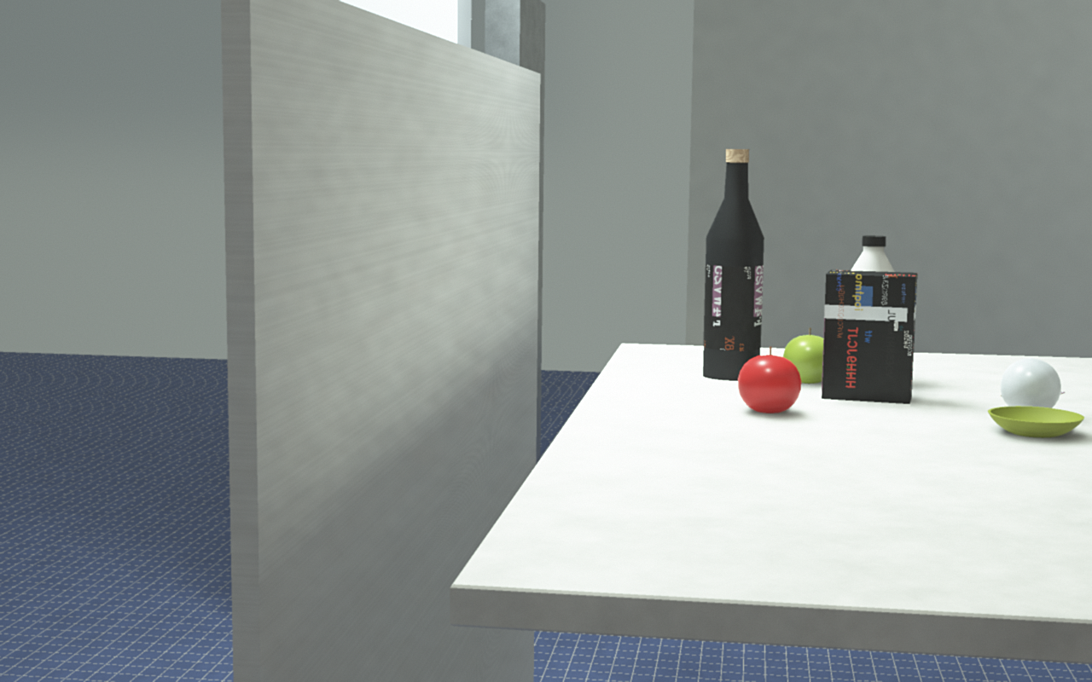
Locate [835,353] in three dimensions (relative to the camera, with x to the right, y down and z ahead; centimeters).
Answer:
(35.0, 1.5, 172.2)

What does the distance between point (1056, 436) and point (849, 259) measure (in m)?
4.21

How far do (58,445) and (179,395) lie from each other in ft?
3.21

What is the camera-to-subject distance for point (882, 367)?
5.606 ft

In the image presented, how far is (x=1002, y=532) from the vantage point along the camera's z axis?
1131 millimetres

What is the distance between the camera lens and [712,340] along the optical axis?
1.87m

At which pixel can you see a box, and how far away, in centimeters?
(868, 336), 170.9 centimeters

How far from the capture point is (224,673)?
2632 millimetres

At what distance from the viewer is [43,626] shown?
9.454 feet

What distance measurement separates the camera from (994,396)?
1765 mm

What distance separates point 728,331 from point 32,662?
1.58m

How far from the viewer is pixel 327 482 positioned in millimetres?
1141

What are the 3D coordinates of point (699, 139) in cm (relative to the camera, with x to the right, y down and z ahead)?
(71.0, -93.6, 660.8)

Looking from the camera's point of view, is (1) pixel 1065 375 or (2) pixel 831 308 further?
(1) pixel 1065 375

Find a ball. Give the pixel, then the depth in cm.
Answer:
[1031,384], 160.3 cm

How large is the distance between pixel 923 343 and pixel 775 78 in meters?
1.42

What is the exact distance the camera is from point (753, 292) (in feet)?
6.09

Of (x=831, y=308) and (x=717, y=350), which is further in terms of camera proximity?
(x=717, y=350)

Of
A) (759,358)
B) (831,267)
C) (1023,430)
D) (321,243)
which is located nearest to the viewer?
(321,243)
